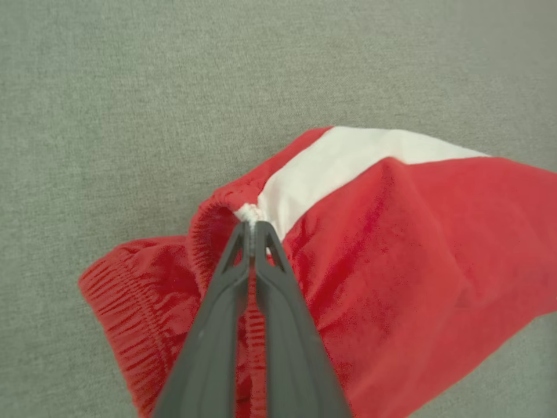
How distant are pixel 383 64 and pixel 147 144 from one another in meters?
0.171

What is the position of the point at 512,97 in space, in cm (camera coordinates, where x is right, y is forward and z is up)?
(18.8, 23.7, 9.0)

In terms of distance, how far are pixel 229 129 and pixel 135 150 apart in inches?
2.06

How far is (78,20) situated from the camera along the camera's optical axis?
15.2 cm

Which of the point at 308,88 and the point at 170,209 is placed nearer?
the point at 170,209

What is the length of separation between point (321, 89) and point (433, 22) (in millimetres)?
136

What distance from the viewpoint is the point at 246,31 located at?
18.1 centimetres

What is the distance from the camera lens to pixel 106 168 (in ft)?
0.445

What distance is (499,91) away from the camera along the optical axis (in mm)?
234

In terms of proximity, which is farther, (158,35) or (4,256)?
(158,35)

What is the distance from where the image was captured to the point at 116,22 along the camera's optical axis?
15.8 centimetres

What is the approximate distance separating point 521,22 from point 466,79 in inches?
5.16

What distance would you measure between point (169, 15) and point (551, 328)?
1.087 ft

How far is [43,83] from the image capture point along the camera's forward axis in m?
0.137

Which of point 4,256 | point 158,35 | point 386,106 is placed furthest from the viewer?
point 386,106

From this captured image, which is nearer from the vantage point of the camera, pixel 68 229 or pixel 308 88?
pixel 68 229

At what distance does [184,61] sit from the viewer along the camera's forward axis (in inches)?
6.38

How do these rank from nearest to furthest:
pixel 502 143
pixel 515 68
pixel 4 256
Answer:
pixel 4 256 < pixel 502 143 < pixel 515 68

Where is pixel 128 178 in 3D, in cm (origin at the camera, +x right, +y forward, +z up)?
(-7.7, 13.8, 1.6)

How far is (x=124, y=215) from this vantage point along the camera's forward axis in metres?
0.133

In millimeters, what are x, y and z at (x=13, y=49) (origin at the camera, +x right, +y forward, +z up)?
(-150, 137, 90)

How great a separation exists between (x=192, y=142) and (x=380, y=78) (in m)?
0.139

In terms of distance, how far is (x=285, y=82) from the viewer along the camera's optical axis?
178mm
